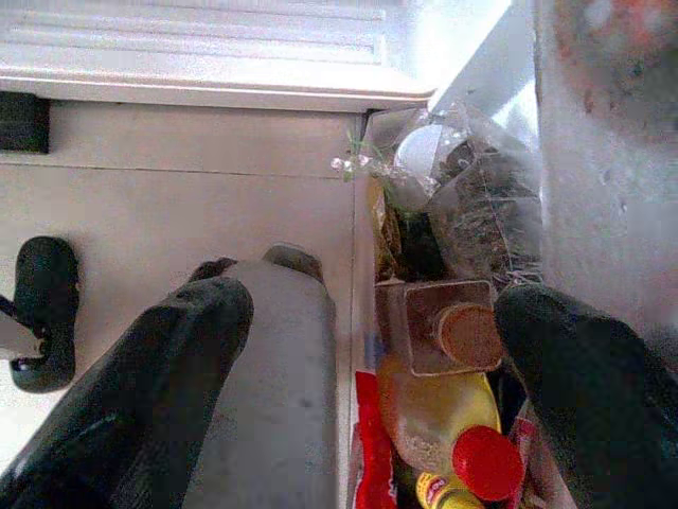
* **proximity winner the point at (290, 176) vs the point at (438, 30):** the point at (438, 30)
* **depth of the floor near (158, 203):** 58 cm
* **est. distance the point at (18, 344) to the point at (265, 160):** 37 cm
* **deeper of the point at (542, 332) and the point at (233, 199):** the point at (233, 199)
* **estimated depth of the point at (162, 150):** 58 cm
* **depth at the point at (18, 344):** 49 cm
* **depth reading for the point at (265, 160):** 59 cm
